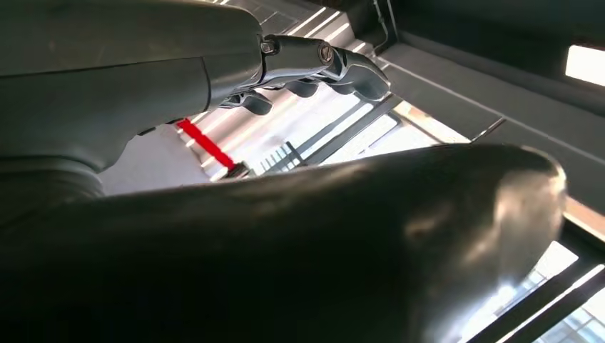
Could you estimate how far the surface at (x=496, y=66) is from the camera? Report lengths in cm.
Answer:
Maybe 237.6 centimetres.
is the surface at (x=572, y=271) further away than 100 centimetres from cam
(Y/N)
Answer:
Y.
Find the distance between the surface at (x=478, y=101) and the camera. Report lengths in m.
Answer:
Close to 2.462 metres.
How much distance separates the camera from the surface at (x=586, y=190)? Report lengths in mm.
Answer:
About 1965 millimetres from the camera.
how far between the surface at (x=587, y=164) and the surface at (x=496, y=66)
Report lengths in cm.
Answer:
Looks like 93.3 centimetres.
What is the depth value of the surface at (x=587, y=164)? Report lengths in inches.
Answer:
79.8 inches.
